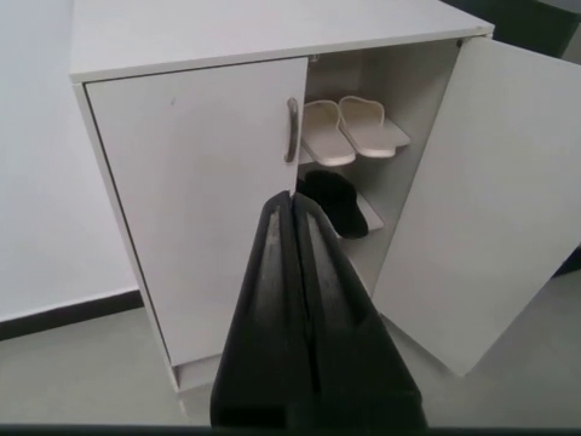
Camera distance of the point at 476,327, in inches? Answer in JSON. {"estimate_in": 28}
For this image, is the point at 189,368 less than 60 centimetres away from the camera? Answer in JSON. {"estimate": false}
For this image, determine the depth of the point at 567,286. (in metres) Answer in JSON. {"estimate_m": 1.19}
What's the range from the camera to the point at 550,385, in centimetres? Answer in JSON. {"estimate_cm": 99}
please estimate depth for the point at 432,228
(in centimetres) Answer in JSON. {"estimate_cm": 69}
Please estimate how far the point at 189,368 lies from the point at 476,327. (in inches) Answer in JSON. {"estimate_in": 23}
